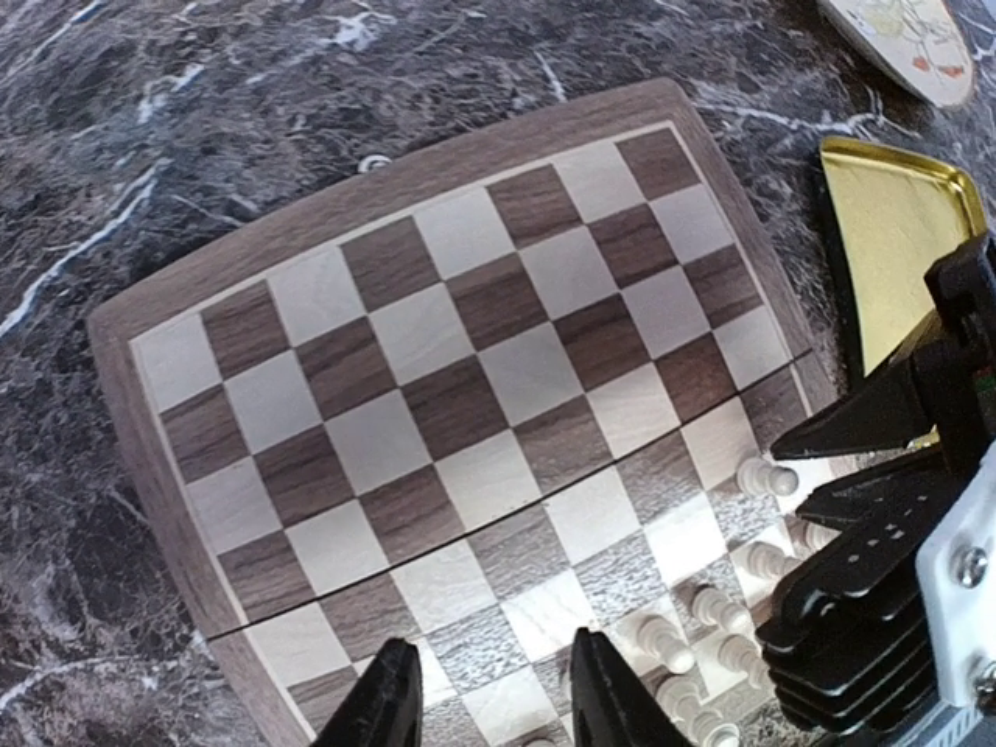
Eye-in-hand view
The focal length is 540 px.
**Distance the end effector must still advance to come level with the gold tray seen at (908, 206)?
A: 8 in B: 12 in**
A

**Checking: how far is the pawn seen at (659, 638) from my camera right now?
A: 7 in B: 21 in C: 15 in D: 10 in**
A

**Before grasping, in my camera's picture, do I need to go up or down to point straight at the gold tray?
A: up B: down**
A

